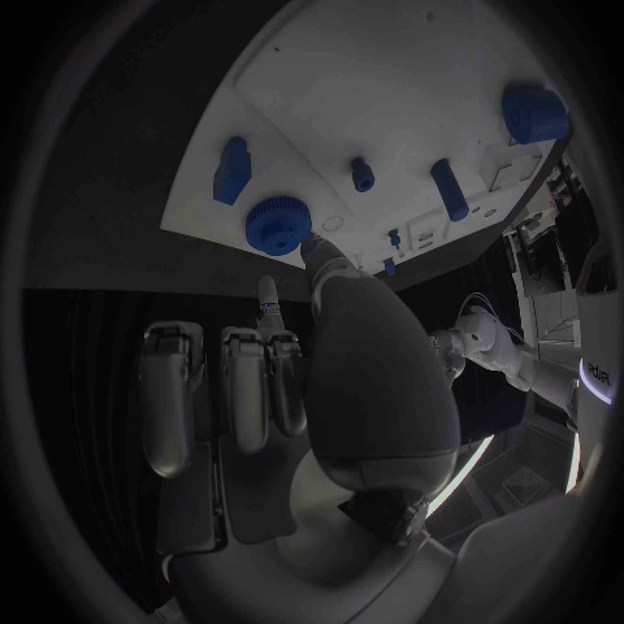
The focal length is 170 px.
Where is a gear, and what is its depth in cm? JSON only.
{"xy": [277, 222], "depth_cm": 13.2}
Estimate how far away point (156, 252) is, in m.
0.14
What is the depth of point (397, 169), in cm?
9.9
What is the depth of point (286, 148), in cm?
8.9
